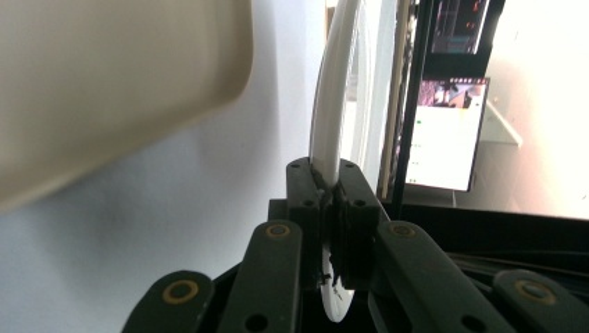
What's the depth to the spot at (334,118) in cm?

~9.6 centimetres

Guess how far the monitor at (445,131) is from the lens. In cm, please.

~207.2 centimetres

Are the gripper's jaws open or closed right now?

The gripper is closed, with its jaws pinched around a thin, pale object.

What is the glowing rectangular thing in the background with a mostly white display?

It is a computer monitor that is switched on.

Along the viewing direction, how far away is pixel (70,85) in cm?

~9.7 centimetres

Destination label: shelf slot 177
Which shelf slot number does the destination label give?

The label gives shelf slot 177.

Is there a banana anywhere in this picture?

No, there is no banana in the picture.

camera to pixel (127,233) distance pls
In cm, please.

~12.6 centimetres

